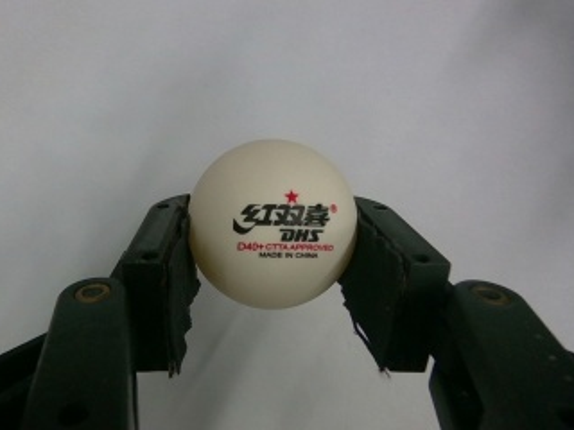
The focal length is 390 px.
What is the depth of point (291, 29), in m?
0.19
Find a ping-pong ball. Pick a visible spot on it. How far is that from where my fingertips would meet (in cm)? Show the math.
Where the fingertips would meet: pixel (264, 241), depth: about 11.4 cm
Ping-pong ball: pixel (271, 203), depth: about 7.0 cm
Forward = object depth - fingertip depth = 7.0 - 11.4 = -4.4 cm
Right of the fingertips: about -0.2 cm
Down from the fingertips: about -1.0 cm
Total distance = sqrt(forward^2 + right^2 + down^2) = sqrt((-4.4)^2 + (-0.2)^2 + (-1.0)^2) = 4.5 cm
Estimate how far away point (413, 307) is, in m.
0.06
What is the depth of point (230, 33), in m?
0.19
